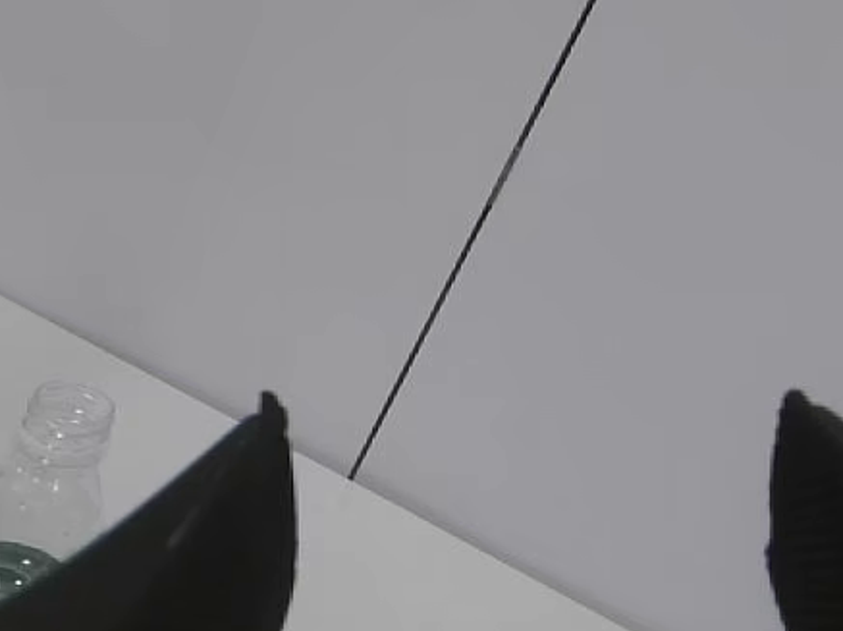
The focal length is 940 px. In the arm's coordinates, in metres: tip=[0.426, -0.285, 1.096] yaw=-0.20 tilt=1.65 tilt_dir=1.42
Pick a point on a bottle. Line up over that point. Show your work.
Bottle: pixel (35, 508)
Going straight down, the gripper lands: below the image
Offset right in the image ≈ -0.100 m
Offset up in the image ≈ 0.207 m
Image right, in the arm's axes = (cos(yaw), sin(yaw)) = (cos(-0.20), sin(-0.20)) = (0.980, -0.199)
Image up, in the arm's axes = (-sin(yaw), cos(yaw)) = (0.199, 0.980)
Move = offset right × image right + offset up × image up = -0.100 × (0.980, -0.199) + 0.207 × (0.199, 0.980) = (-0.057, 0.223) m
Target = tip + move = (0.426, -0.285) + (-0.057, 0.223) = (0.369, -0.062) m
Length of the move = √((-0.057)² + 0.223²) = 0.230 m
Lined up before moving (within 0.02 m)? 0.230 ≥ 0.02, so no
